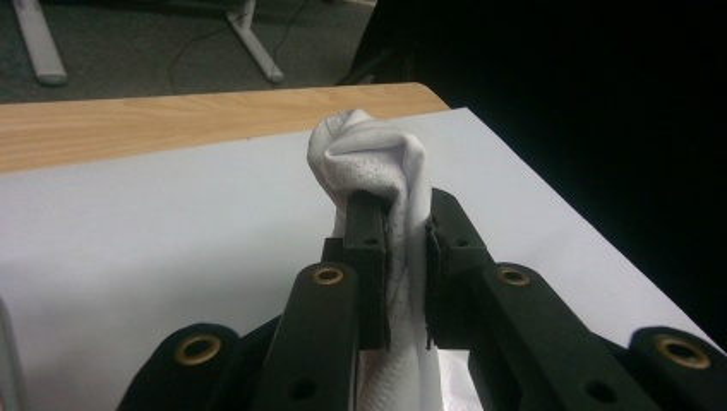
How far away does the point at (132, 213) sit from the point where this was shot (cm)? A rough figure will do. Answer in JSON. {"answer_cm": 27}
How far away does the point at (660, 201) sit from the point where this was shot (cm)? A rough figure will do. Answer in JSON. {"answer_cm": 75}
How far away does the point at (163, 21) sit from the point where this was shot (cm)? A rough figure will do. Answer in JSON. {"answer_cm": 152}
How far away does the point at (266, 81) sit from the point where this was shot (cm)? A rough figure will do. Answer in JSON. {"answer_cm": 154}
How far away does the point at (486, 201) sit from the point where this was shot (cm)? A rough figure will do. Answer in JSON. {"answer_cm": 46}
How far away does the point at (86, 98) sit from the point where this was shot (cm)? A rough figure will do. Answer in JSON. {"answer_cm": 112}
